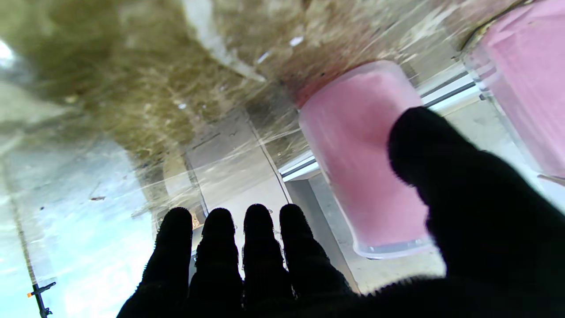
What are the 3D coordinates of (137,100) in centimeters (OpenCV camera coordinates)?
(-3.7, -1.6, 6.5)

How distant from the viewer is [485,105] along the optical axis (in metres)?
0.44

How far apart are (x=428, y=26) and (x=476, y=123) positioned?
1.507ft

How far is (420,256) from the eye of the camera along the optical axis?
1.563ft

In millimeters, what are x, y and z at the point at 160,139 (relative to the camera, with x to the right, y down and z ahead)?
(-45, -7, 95)

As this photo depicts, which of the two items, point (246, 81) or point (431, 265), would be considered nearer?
point (246, 81)

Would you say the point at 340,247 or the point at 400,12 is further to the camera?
the point at 340,247

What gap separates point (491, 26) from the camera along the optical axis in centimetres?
14.3

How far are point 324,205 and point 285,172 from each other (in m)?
0.13

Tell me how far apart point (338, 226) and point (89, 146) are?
549mm

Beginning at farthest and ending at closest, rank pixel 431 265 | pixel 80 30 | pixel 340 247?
pixel 340 247 → pixel 431 265 → pixel 80 30

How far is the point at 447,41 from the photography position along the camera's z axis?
14.6 cm

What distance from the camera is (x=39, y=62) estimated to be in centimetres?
4.3

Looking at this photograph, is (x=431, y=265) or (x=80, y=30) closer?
(x=80, y=30)

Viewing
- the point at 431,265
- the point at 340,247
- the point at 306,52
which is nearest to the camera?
the point at 306,52

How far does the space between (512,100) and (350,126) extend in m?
0.12

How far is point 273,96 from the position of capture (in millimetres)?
104

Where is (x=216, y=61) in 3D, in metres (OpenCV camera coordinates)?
(-0.016, -0.026, 0.065)

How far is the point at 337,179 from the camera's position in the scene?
0.12 meters

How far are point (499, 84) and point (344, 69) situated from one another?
118mm

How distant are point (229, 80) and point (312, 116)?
0.05 m

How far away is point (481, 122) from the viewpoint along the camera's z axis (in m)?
0.44

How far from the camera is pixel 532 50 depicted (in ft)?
0.45
